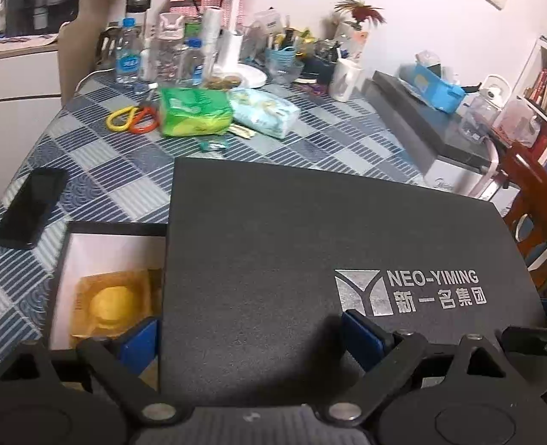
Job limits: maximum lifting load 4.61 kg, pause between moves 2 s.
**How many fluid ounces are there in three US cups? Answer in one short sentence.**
Three US cups equal 24 US fluid ounces.

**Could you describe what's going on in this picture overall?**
A gripper with dark fingers is at a cluttered table covered with a checkered cloth. A large dark lid with white lettering is in front of it, beside an open box holding a wrapped yellowish item. Bottles, packets and other household things crowd the far end of the table.

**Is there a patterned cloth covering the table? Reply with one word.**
Yes

**Nearer to camera: the point at (454, 167), or the counter at (101, 174)?**
The counter at (101, 174)

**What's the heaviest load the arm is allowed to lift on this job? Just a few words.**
4.61 kg

**Range to the white-lined box at (101, 251), in cm?**
27.4 centimeters

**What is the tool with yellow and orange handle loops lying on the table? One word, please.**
Scissors

**Estimate the distance from the camera to the point at (134, 356). I need it in cm.**
10.2 centimeters

